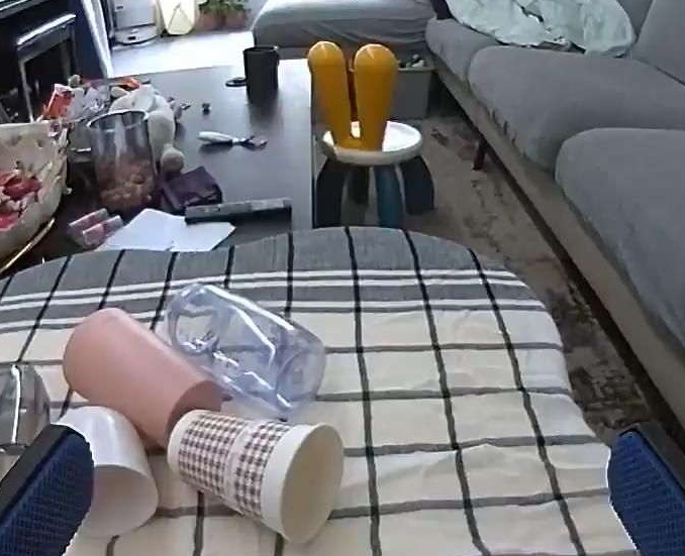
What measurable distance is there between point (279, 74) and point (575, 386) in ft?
3.564

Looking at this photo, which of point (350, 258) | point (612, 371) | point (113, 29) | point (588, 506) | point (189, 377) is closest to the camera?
point (588, 506)

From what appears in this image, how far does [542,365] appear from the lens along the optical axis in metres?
0.475

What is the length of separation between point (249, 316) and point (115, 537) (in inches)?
7.74

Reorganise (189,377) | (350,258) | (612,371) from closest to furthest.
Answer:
(189,377), (350,258), (612,371)

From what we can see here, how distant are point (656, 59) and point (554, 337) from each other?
1.584m

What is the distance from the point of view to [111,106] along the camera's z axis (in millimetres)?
1149

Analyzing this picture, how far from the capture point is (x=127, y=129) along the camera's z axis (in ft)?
2.941

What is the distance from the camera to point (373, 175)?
5.166 ft

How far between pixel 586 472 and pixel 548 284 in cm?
109.6

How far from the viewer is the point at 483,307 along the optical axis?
1.782 feet

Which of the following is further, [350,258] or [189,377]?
[350,258]

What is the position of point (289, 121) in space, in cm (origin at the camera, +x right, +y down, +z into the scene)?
(-11.2, -32.8, 127.7)

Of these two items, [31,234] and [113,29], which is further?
[113,29]

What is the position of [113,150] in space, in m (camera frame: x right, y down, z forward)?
(-0.356, -0.195, 0.908)

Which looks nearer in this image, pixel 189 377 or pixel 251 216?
pixel 189 377

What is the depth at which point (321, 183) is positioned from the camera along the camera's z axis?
5.273ft

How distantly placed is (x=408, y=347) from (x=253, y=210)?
18.08 inches

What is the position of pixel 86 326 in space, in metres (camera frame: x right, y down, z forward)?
(-0.186, 0.036, 0.425)

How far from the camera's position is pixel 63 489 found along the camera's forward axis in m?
0.096

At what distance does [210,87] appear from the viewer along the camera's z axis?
1.540 m

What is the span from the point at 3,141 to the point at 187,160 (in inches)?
13.52

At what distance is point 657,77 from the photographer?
154.5 cm
